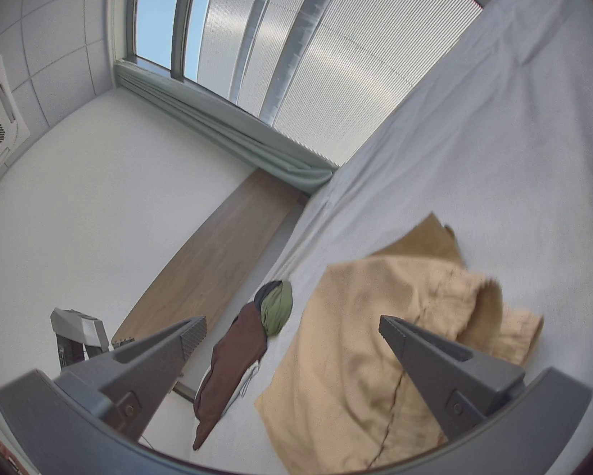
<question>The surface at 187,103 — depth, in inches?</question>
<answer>43.1 in.</answer>
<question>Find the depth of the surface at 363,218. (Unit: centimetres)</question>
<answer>36.4 cm.</answer>
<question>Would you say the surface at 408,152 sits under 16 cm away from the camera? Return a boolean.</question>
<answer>False</answer>
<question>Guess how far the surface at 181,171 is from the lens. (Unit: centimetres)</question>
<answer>113.7 cm.</answer>
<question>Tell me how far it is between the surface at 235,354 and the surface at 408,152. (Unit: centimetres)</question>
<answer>61.3 cm.</answer>
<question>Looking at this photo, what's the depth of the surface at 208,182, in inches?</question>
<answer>46.6 in.</answer>
